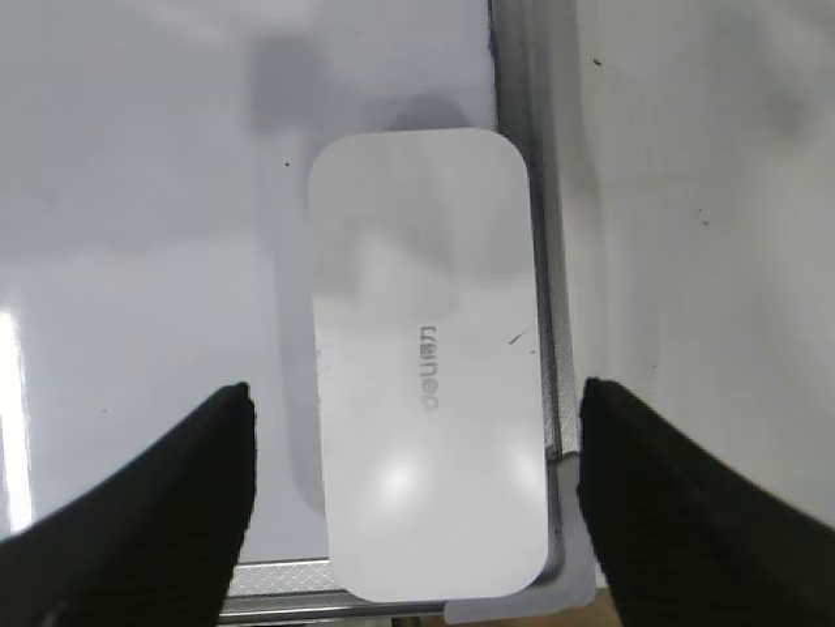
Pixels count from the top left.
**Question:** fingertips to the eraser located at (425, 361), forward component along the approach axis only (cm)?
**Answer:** 4.6 cm ahead.

